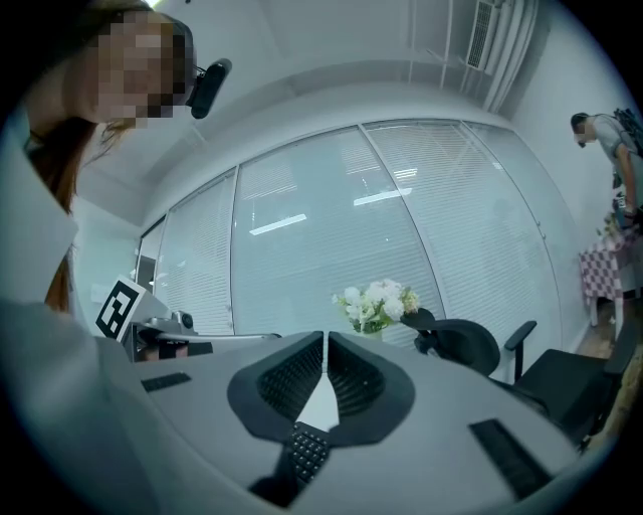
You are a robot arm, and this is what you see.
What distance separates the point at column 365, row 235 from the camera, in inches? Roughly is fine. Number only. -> 29
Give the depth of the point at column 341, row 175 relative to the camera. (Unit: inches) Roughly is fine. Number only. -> 34
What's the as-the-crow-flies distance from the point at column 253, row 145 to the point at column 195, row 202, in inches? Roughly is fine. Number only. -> 31
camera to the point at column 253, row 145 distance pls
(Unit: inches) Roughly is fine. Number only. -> 45
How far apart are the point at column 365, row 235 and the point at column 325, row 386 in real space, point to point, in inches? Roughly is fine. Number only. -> 26
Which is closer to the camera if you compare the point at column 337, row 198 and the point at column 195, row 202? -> point at column 337, row 198
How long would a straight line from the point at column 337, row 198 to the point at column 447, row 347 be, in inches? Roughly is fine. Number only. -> 32
